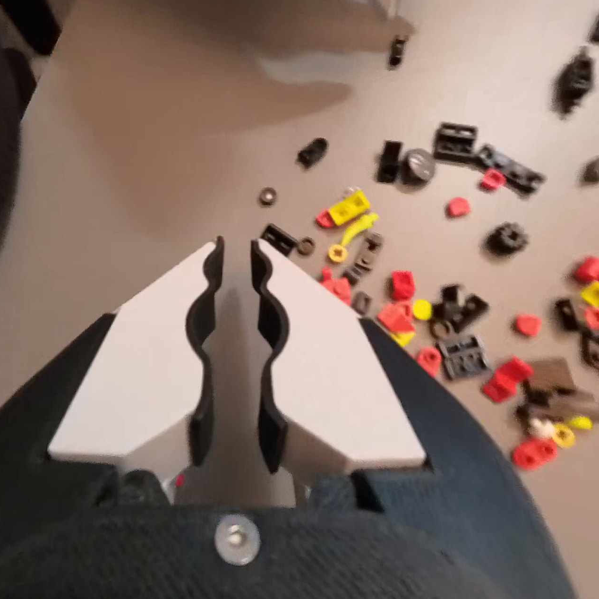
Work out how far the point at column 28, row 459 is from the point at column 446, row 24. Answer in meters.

0.243 m

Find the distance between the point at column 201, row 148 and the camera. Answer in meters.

0.181 m

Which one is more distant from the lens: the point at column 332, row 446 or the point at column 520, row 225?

The point at column 520, row 225

